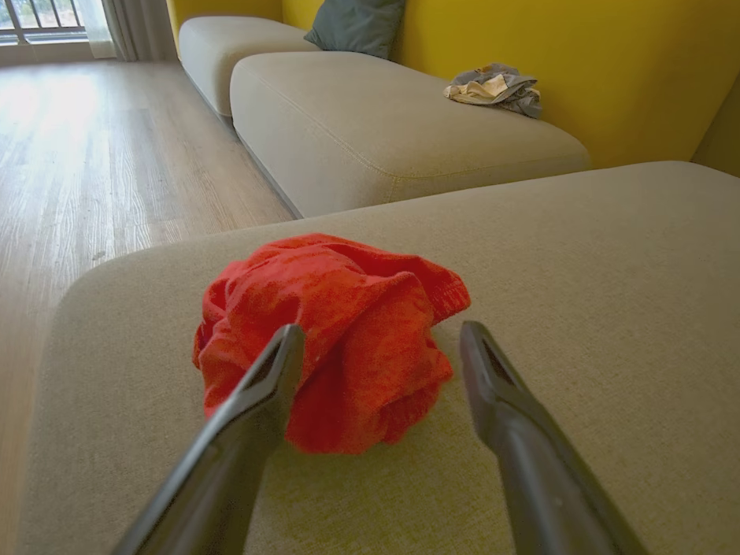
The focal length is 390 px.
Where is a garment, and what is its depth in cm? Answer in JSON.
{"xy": [492, 85], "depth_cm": 82.5}
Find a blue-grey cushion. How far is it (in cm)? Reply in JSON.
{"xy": [359, 14], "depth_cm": 127.8}
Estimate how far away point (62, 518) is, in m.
0.206
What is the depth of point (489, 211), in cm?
46.8
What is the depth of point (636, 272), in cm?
38.5
